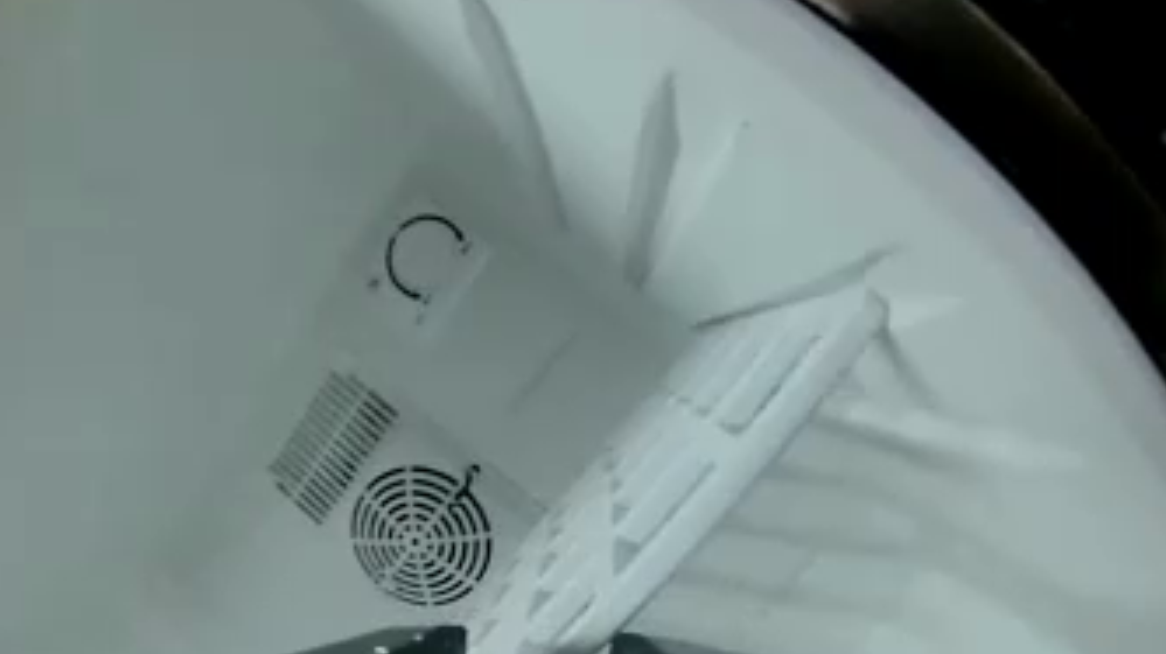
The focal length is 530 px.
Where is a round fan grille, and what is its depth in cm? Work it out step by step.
Pixel: (414, 522)
Edges: (389, 471), (453, 599)
Apparent size = √((453 - 389)² + (599 - 471)²) = 143 px
Real size ≈ 8.0 cm
Depth = focal length · real size / apparent size = 530 · 8.0 / 143 = 29.7 cm
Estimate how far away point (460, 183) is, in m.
0.267
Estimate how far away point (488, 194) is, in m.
0.263
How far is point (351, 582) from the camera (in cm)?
29.4
